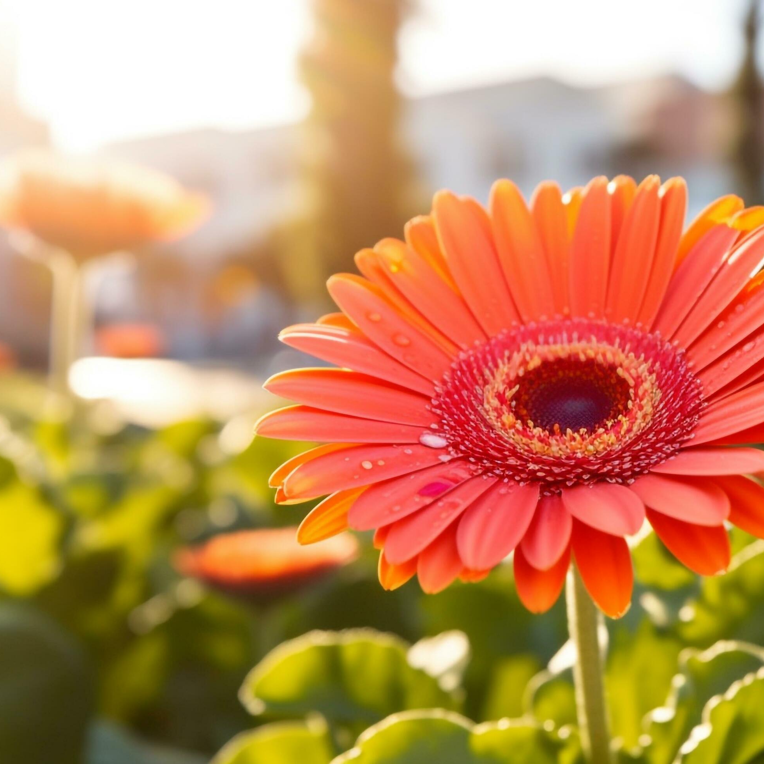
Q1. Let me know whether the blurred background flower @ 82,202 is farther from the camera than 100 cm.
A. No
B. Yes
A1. A. No

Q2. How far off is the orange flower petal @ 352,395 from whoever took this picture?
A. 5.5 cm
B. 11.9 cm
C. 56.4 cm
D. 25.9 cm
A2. D. 25.9 cm

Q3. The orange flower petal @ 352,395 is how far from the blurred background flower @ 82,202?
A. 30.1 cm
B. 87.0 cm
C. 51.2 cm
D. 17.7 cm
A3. A. 30.1 cm

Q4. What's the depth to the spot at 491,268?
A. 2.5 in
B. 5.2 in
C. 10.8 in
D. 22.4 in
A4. C. 10.8 in

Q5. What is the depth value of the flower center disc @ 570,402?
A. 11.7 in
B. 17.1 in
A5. A. 11.7 in

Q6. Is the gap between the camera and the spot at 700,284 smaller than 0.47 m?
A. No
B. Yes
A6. B. Yes

